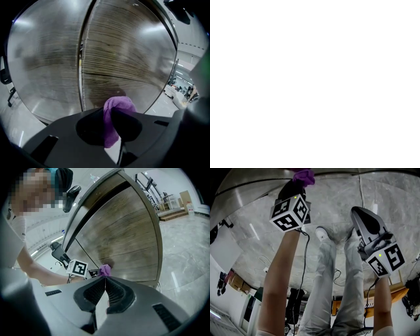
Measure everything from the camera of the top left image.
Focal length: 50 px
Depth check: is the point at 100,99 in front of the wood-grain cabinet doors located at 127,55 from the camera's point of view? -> nope
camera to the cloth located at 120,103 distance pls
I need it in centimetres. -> 10.2
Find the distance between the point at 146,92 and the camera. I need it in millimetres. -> 138
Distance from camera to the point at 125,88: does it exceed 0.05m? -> yep
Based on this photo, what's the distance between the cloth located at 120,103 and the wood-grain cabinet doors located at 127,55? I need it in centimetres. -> 9.6
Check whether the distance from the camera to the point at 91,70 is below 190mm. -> yep
